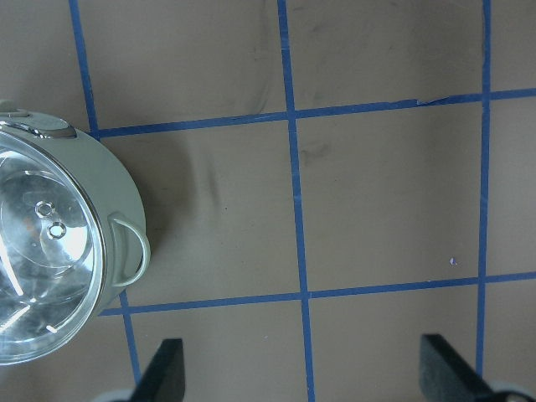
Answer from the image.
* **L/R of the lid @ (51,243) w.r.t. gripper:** Left
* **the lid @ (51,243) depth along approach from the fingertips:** 11.4 inches
